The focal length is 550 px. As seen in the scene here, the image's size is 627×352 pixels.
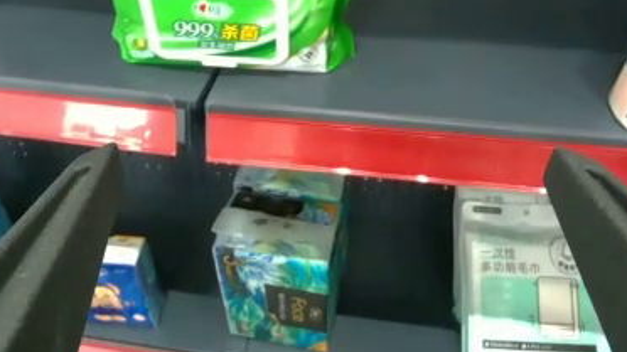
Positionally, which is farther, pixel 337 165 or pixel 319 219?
pixel 319 219

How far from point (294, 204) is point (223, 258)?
0.100m

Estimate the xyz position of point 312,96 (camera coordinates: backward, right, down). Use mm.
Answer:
(-444, -1, -62)

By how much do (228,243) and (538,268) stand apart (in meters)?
0.389

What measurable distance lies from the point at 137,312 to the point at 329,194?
0.930 ft

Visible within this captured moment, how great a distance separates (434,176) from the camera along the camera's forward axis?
16.97 inches

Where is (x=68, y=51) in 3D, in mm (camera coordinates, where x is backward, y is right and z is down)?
(-483, -217, -110)

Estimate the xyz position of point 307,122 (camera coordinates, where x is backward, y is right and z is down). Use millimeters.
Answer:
(-429, -5, -41)

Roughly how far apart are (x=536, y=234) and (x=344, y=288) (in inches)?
10.36

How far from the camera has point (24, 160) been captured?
0.762 m

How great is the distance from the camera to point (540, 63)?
49.2cm

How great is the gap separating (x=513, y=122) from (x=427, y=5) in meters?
0.201

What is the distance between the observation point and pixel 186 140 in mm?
440

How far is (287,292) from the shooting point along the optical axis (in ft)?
2.045

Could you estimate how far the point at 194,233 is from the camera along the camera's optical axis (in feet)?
2.624

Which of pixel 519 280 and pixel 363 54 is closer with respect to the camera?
pixel 363 54

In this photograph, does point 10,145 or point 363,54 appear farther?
point 10,145

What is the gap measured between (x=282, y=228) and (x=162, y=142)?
20.2 centimetres

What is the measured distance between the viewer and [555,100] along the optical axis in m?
0.448

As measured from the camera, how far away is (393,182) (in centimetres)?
82.5

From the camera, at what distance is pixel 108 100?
43.8cm
